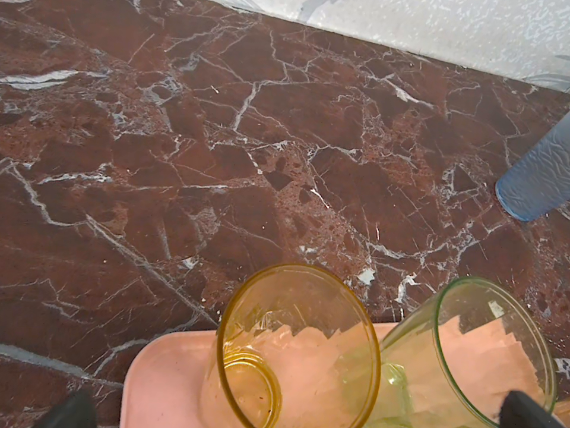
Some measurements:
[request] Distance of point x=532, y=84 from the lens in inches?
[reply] Measured from the camera, point x=532, y=84 is 28.5 in away.
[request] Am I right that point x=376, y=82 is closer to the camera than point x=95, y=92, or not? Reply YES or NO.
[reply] NO
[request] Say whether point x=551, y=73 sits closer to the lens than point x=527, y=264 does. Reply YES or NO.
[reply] NO
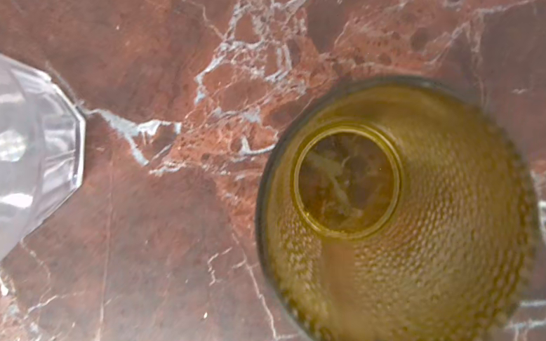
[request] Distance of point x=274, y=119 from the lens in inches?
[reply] Measured from the camera, point x=274, y=119 is 8.1 in away.
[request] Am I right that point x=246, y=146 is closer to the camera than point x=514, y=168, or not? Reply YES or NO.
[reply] NO
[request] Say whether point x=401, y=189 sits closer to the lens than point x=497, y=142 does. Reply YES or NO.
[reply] NO
